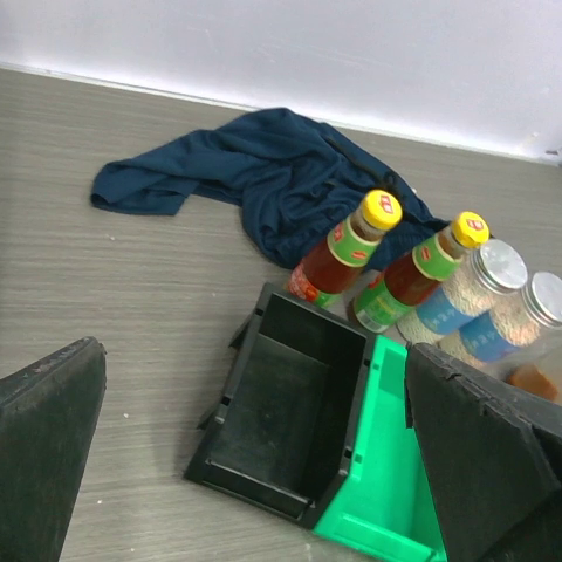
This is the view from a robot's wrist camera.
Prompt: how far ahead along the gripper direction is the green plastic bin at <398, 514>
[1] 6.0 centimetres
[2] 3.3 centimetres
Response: [1] 6.0 centimetres

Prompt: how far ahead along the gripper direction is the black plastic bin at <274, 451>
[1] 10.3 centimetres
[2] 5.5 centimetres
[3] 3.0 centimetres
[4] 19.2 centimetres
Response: [1] 10.3 centimetres

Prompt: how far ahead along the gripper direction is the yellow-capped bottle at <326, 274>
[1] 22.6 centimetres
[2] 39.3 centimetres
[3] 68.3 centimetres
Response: [1] 22.6 centimetres

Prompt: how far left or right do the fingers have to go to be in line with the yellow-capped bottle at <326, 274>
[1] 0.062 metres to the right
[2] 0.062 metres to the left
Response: [1] 0.062 metres to the right

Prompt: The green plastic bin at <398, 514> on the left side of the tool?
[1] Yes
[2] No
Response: [2] No

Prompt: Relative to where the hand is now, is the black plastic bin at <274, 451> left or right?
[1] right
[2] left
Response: [1] right

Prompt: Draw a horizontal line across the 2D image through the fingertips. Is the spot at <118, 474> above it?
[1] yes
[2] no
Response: [2] no

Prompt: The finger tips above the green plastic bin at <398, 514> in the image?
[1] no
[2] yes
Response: [2] yes

